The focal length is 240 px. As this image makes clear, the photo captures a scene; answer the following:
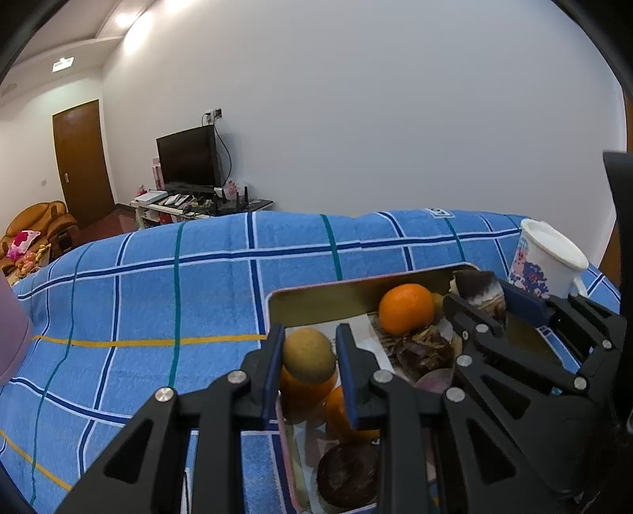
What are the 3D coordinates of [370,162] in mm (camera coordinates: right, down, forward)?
(303, -537, 1089)

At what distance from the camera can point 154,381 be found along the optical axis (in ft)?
0.495

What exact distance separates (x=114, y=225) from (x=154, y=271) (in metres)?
3.580

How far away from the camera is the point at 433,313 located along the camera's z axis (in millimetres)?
173

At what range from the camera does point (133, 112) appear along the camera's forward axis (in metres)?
1.789

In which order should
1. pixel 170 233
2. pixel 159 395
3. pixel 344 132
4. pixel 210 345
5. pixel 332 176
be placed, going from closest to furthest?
pixel 159 395 → pixel 210 345 → pixel 170 233 → pixel 344 132 → pixel 332 176

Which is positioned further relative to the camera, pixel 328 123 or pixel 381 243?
pixel 328 123

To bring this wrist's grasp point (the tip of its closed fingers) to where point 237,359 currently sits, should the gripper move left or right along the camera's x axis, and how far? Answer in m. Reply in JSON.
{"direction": "left", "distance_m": 0.056}

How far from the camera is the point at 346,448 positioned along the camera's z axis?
9.9cm

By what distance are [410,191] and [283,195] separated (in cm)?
75.7

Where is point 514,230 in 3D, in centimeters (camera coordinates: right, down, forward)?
(31.2, -6.1, 26.7)

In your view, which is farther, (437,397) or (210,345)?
(210,345)

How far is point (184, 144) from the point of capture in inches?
56.01

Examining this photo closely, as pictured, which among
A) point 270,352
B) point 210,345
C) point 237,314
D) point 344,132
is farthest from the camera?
point 344,132

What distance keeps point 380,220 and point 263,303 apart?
15.1cm

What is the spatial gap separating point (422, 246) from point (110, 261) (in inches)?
13.81

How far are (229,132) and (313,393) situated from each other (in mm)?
1689

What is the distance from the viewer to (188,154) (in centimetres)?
146.8

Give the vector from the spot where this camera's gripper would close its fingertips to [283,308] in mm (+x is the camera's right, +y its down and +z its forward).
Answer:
(-20, -6, 52)

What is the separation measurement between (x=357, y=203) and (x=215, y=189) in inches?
35.01

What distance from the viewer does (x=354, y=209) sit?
1264 mm

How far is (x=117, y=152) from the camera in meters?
2.380

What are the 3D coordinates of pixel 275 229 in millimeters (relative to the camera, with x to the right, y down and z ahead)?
(-34, -41, 237)

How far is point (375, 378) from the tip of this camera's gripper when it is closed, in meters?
0.061

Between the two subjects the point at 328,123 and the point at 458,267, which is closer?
the point at 458,267

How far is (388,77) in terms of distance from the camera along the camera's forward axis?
80.8 centimetres

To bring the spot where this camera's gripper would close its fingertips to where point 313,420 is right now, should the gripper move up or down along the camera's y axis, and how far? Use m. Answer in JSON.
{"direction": "down", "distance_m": 0.063}
